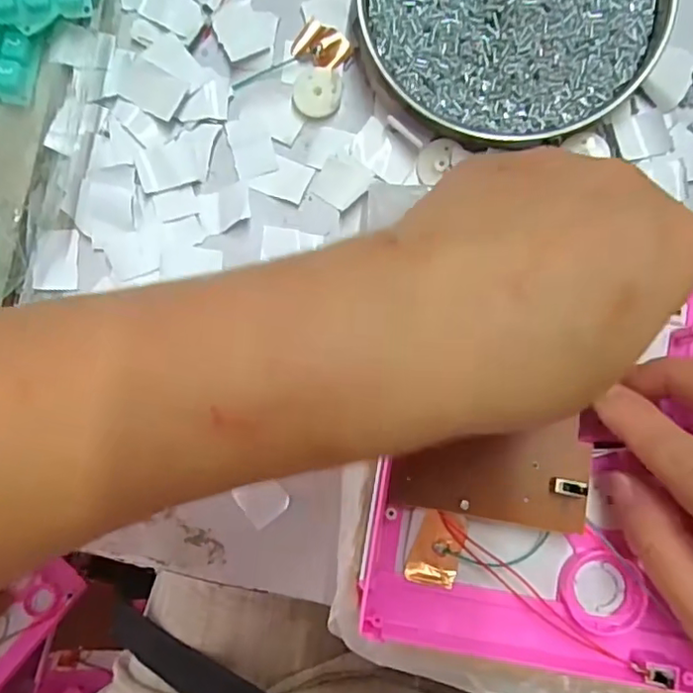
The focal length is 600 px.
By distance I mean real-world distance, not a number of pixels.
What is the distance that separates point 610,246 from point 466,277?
40 mm

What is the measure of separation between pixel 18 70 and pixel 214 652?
1.024 feet

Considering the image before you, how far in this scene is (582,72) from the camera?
10.33 inches

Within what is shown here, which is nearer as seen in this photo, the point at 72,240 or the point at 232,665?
the point at 72,240

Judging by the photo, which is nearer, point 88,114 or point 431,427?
point 431,427

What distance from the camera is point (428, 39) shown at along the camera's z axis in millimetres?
277

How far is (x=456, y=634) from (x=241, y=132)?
24.2cm

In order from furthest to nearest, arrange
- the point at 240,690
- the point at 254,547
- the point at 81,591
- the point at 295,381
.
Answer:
1. the point at 81,591
2. the point at 240,690
3. the point at 254,547
4. the point at 295,381

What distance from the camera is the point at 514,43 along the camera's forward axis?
272mm

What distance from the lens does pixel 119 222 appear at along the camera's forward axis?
0.28 meters

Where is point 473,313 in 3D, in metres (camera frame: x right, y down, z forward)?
(0.029, -0.008, 0.137)

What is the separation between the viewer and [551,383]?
5.78 inches

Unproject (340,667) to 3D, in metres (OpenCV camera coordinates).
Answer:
(-0.004, 0.176, 0.327)

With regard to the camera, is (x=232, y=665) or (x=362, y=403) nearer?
(x=362, y=403)

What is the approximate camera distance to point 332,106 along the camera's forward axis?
0.28 metres

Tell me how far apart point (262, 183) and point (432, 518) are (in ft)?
0.56

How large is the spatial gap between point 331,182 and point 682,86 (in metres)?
0.17

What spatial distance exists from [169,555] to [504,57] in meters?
0.28

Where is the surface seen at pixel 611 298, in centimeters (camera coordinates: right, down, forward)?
(6.5, -1.2, 14.7)

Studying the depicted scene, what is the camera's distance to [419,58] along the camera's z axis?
27.5 cm

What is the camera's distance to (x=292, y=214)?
286 millimetres

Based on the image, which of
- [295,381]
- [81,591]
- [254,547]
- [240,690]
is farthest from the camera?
[81,591]

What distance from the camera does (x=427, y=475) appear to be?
0.759 ft
